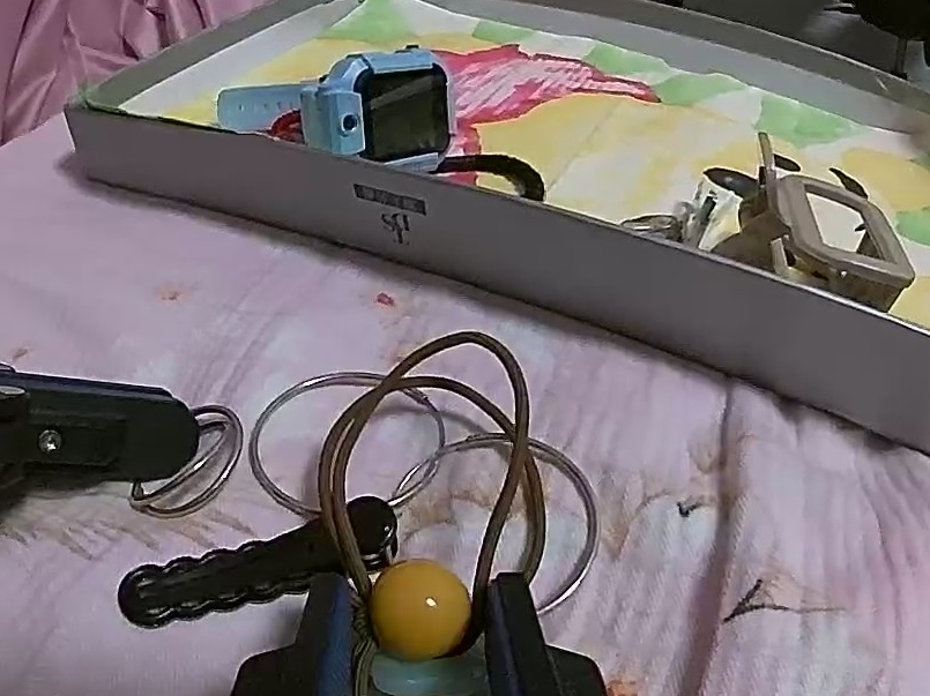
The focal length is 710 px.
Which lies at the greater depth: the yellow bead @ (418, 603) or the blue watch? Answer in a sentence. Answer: That's the blue watch.
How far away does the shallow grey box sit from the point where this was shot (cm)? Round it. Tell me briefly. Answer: Looks like 15 cm.
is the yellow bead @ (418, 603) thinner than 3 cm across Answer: Yep.
